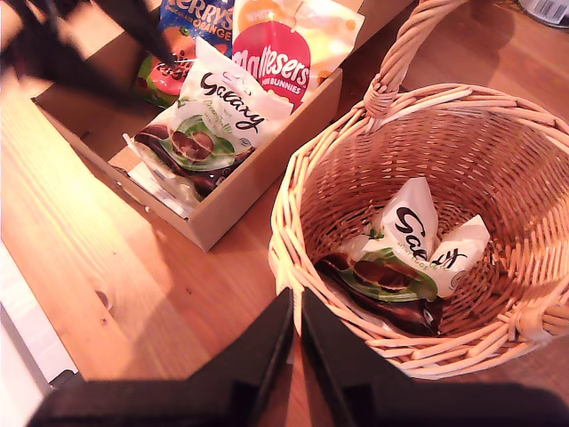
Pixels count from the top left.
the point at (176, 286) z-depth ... 0.356 m
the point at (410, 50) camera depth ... 0.223 m
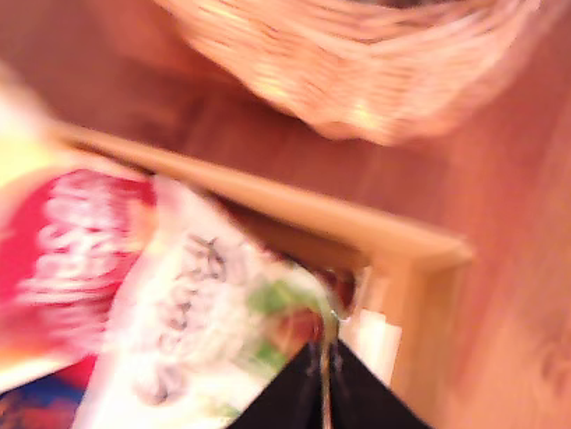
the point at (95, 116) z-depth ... 0.332 m
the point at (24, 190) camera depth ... 0.247 m
